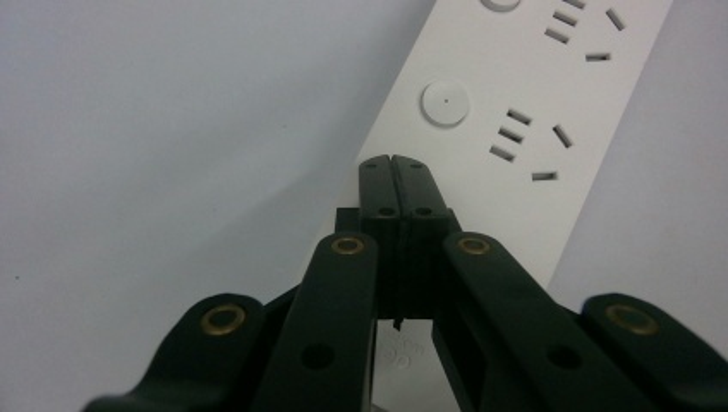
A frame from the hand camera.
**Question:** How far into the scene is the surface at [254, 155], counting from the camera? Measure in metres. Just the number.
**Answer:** 0.144

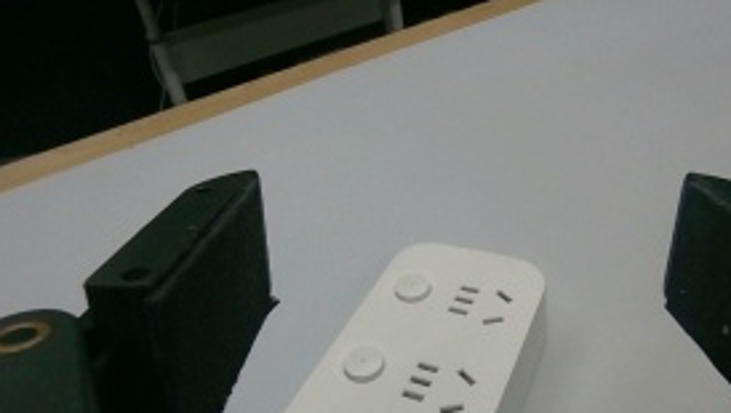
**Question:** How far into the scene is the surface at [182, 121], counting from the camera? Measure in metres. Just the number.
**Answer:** 0.547

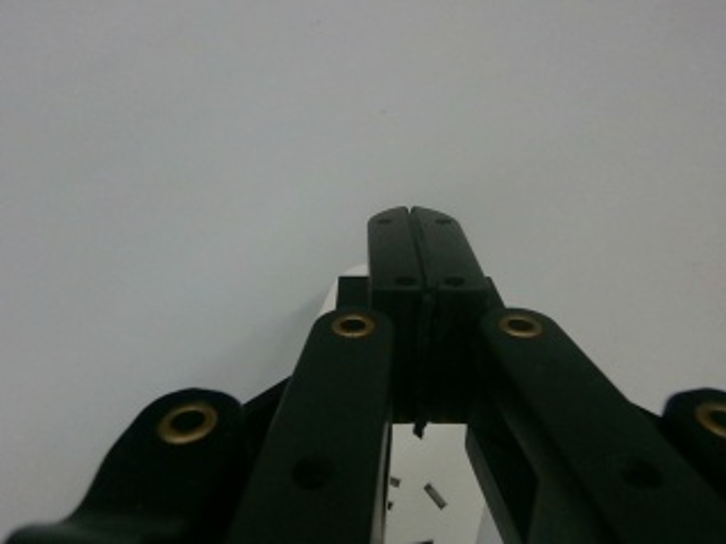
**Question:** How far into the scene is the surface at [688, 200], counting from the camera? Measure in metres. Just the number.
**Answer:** 0.227

